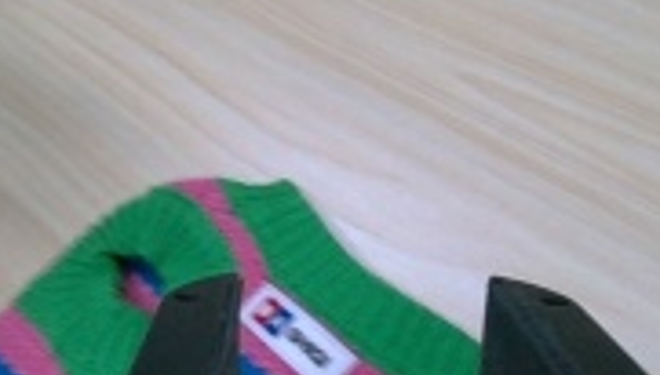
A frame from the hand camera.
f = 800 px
<question>Looking at this photo, what's the depth of the spot at pixel (432,362)? A rough figure will do.</question>
<answer>I'd say 22 centimeters.</answer>
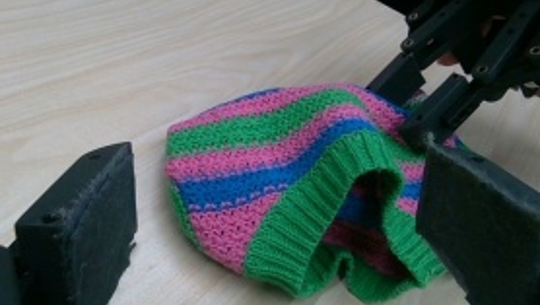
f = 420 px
<question>Looking at this photo, what's the depth of the spot at pixel (331,201)? A rough figure will do.</question>
<answer>I'd say 17 centimeters.</answer>
